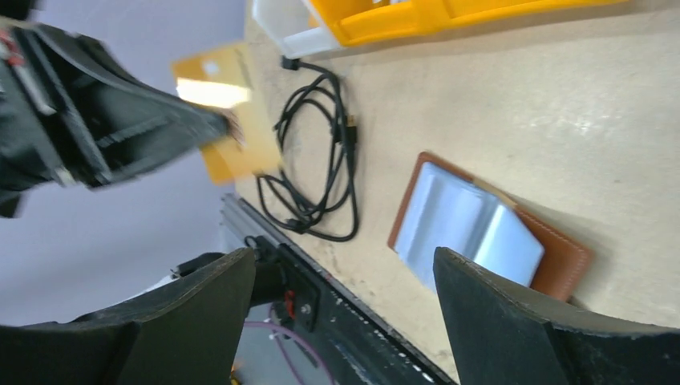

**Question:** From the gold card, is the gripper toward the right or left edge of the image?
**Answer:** right

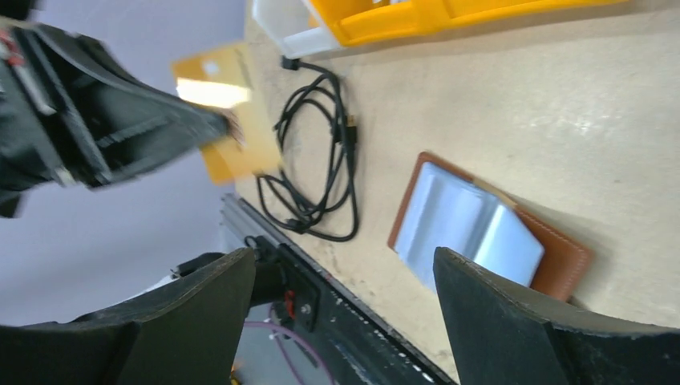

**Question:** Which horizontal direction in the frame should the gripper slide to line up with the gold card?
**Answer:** left

